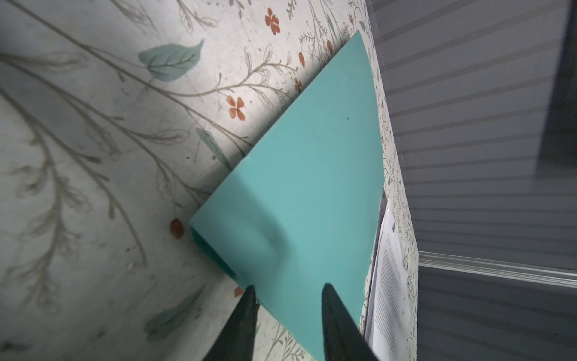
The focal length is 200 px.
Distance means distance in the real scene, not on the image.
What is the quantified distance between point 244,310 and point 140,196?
57 millimetres

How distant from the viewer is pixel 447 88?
442 millimetres

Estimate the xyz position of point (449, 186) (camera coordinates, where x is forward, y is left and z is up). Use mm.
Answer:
(588, -465, -16)

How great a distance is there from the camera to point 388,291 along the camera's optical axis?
37.0cm

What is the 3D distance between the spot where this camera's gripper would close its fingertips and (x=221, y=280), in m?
0.04

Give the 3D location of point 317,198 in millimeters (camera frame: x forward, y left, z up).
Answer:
(163, -23, -13)

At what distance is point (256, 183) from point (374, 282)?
272 mm

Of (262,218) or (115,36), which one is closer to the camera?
(115,36)

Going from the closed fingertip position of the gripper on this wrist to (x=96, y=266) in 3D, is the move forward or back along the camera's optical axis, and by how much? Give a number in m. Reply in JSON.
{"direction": "back", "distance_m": 0.027}

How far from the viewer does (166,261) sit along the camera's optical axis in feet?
0.27

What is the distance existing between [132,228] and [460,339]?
90.9 cm

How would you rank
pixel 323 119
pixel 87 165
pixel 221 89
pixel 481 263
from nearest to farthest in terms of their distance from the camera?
pixel 87 165
pixel 221 89
pixel 323 119
pixel 481 263

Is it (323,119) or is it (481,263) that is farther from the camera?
(481,263)

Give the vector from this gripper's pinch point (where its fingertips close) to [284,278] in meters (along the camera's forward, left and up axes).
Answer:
(0.037, 0.002, -0.008)

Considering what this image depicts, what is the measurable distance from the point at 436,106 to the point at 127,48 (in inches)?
22.74

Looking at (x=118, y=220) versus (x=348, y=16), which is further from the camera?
(x=348, y=16)

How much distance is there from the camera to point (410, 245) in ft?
2.02

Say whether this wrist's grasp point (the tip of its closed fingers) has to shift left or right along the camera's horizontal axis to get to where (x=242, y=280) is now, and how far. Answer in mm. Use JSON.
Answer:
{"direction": "left", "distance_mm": 23}

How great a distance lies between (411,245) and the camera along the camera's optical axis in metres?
0.65

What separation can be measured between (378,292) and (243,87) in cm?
32.9

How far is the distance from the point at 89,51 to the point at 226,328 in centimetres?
10.0

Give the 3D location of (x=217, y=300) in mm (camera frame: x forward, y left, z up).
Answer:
(101, 36, -55)

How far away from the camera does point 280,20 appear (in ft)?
0.52

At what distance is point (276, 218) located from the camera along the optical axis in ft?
0.42

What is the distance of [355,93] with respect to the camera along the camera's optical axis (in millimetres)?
250

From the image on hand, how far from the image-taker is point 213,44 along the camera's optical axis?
4.26 inches

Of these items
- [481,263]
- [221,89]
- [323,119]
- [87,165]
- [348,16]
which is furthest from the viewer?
[481,263]
